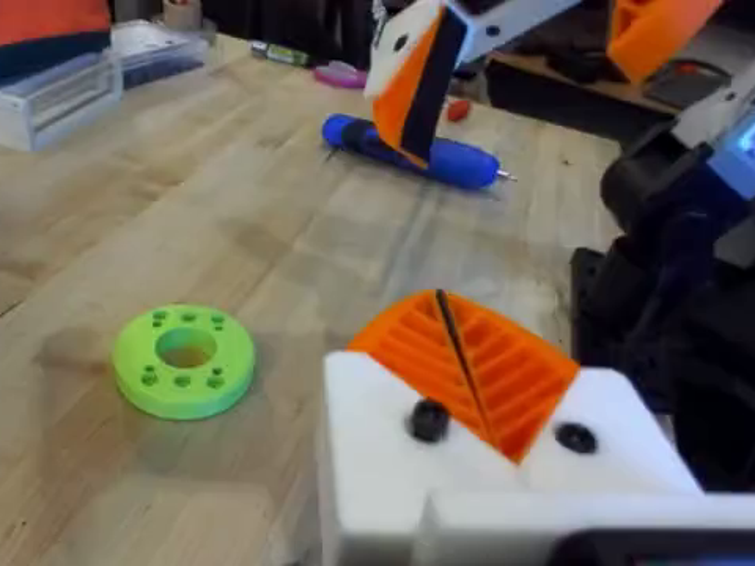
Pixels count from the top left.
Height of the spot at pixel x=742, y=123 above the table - 184 millimetres
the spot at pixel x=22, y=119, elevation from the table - 33 millimetres
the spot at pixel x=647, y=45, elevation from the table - 244 millimetres
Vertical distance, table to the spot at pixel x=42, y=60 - 64 millimetres
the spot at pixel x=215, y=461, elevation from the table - 0 millimetres
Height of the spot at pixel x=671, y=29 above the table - 250 millimetres
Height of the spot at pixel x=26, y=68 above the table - 61 millimetres
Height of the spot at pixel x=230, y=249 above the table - 0 millimetres
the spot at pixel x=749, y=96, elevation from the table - 196 millimetres
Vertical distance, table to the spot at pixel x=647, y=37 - 247 millimetres
